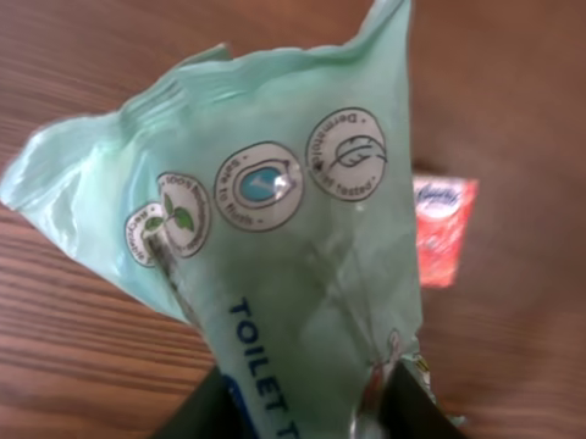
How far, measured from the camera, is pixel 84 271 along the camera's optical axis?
0.227m

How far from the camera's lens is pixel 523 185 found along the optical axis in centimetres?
28.9

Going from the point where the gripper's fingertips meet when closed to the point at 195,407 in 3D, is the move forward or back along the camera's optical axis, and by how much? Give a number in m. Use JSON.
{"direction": "back", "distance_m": 0.031}

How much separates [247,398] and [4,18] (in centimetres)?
20.5

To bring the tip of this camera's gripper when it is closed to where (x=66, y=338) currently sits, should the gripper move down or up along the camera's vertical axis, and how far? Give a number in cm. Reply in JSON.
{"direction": "down", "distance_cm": 3.6}

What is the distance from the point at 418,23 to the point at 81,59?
18.4 cm

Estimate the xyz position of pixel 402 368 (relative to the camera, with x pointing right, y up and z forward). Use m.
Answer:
(0.021, -0.029, 0.075)

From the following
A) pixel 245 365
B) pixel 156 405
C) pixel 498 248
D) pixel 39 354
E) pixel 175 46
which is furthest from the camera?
pixel 498 248

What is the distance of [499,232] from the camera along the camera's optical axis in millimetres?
298

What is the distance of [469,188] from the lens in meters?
0.241

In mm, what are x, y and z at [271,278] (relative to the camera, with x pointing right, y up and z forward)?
(-4, -11, 73)

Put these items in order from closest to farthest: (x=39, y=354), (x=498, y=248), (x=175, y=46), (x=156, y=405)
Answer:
(x=175, y=46), (x=39, y=354), (x=156, y=405), (x=498, y=248)

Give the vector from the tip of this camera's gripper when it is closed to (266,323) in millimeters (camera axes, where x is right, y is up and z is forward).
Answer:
(-8, 15, -24)

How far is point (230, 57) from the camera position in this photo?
0.211 metres

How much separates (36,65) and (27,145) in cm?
3.8

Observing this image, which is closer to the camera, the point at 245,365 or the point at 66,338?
the point at 245,365

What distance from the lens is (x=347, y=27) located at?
0.221 m

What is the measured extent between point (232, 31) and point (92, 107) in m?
0.081

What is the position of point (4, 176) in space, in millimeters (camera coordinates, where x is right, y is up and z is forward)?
(-142, 21, 201)

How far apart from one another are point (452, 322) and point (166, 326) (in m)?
0.218

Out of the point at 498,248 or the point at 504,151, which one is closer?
the point at 504,151

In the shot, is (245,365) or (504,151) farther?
(504,151)

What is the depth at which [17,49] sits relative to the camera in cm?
18.7

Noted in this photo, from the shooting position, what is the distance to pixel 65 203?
0.199 meters

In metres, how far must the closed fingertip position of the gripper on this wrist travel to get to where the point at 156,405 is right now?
0.216

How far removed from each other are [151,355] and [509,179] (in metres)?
0.276

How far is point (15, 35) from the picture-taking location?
0.185 metres
